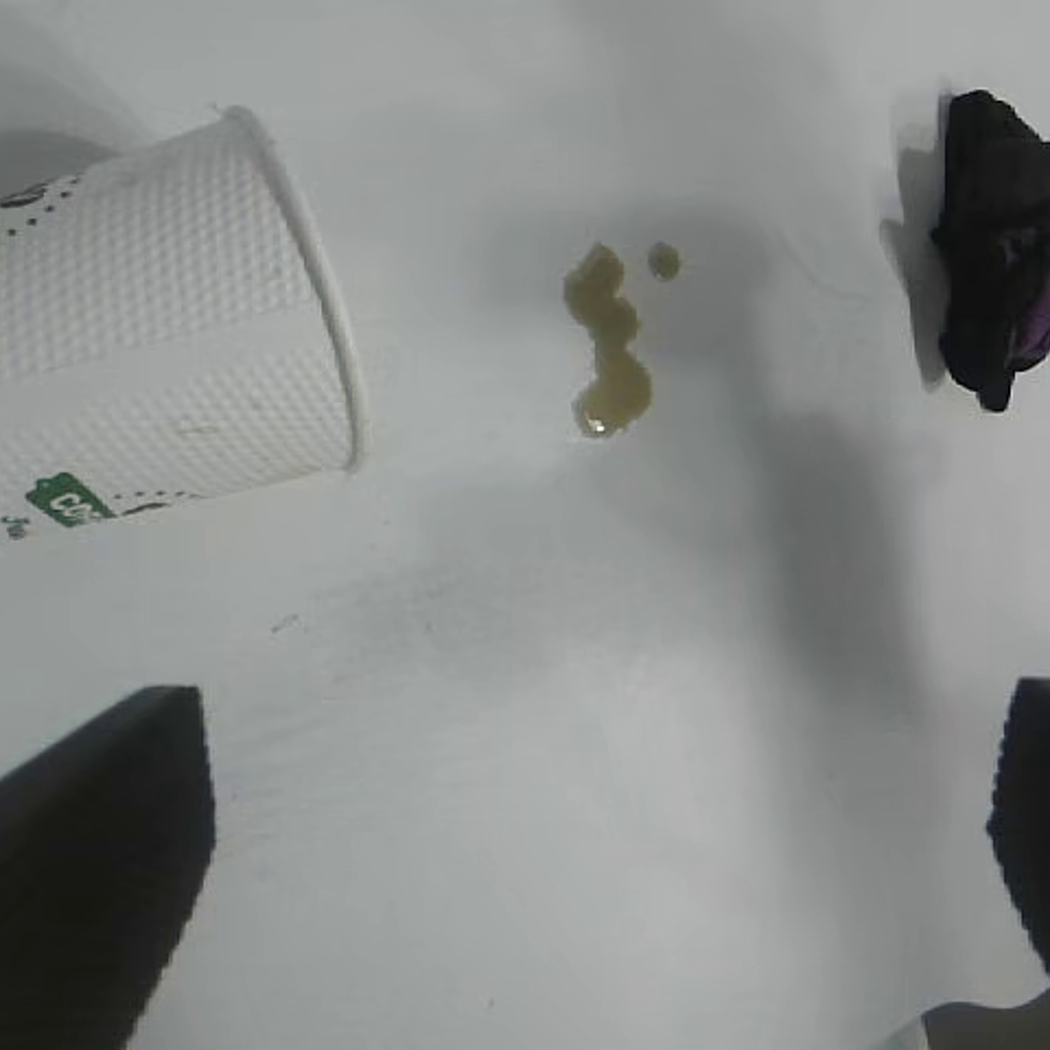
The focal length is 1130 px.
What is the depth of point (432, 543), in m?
0.362
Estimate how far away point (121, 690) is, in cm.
31.3
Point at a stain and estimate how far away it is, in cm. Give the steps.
Location: (613, 403)
Edges: (600, 245), (615, 431)
Size in the image = sqrt((615 - 600)^2 + (431 - 245)^2) = 187 px
Physical size: about 6.5 cm
Distance from the camera = focal length * physical size / size in the image = 1130 * 6.5 / 187 = 39.3 cm
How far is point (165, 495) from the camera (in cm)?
25.5
